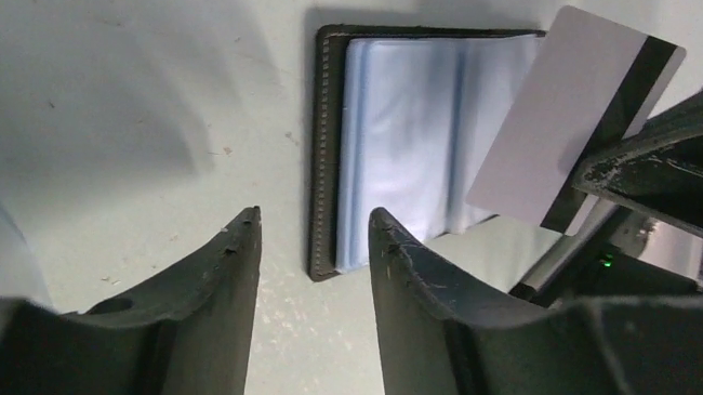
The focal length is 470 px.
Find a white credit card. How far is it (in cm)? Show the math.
Pixel: (604, 68)
Edge pixels: (528, 221), (624, 27)
Size in the image = √((624 - 528)² + (221 - 27)²) = 216 px
Physical size ≈ 8.2 cm
Depth = focal length · physical size / size in the image = 470 · 8.2 / 216 = 17.8 cm
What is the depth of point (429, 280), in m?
0.088
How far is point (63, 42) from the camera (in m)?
0.123
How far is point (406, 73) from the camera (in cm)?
18.9
